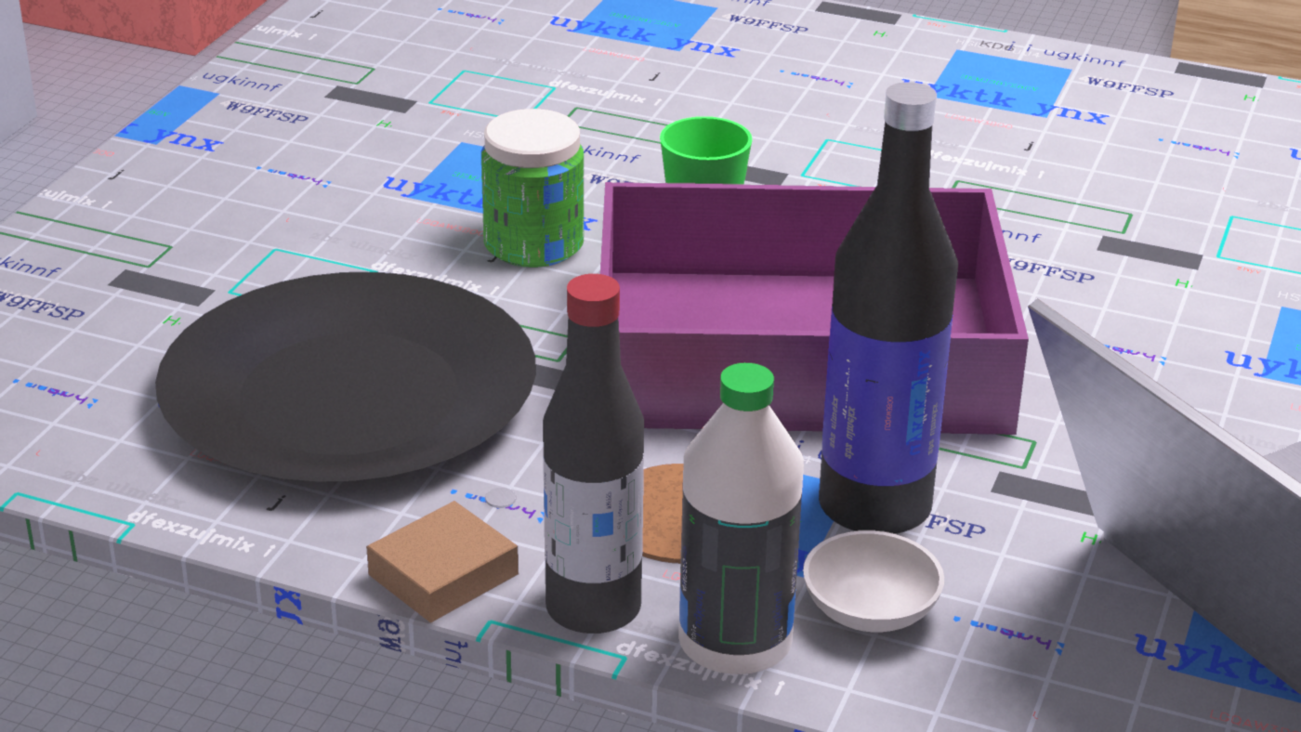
How far away from the viewer does the surface at (1222, 136) sit, in m? Answer in JSON.
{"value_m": 1.91}

Report the depth value at the bottle at (889, 336). Report lengths in m. Answer in JSON.
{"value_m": 1.35}

Going by depth from the camera, is the surface at (368, 350) the nearer one relative to the box at (442, 561)? Answer in JSON.
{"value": false}

Range to the coin at (500, 497), in m? Answer in JSON.
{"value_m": 1.46}

distance camera the surface at (336, 311)
Report lengths in m. Answer in JSON.
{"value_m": 1.64}

Does the gap between the lens and the surface at (26, 153) exceed 5 metres? Answer in JSON.
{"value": false}

Do you think the surface at (960, 589) or the surface at (881, 123) is closer to the camera? Answer in JSON.
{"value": "surface at (960, 589)"}

Estimate the camera's range to the surface at (809, 116). Report lengths in m. Answer in JSON.
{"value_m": 1.93}

